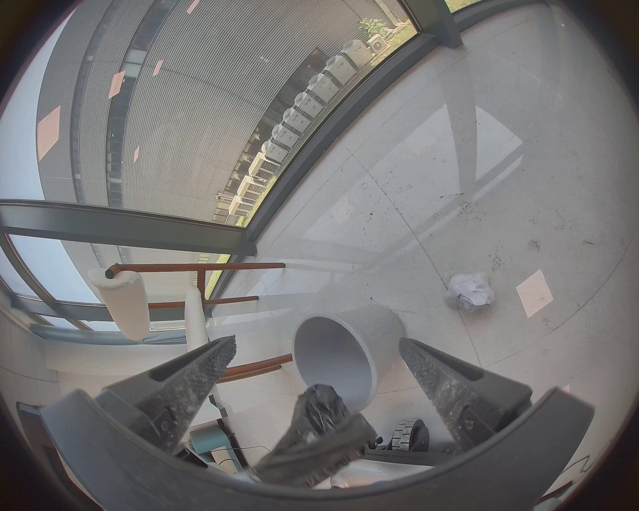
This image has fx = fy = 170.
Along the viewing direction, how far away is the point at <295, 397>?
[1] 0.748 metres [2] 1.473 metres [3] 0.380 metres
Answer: [1] 0.748 metres
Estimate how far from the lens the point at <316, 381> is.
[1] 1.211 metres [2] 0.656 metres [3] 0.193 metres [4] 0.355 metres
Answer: [4] 0.355 metres
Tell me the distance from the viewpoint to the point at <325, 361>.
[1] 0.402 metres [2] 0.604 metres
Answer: [1] 0.402 metres
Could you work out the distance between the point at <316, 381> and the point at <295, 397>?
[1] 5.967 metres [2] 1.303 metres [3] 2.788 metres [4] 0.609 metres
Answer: [4] 0.609 metres
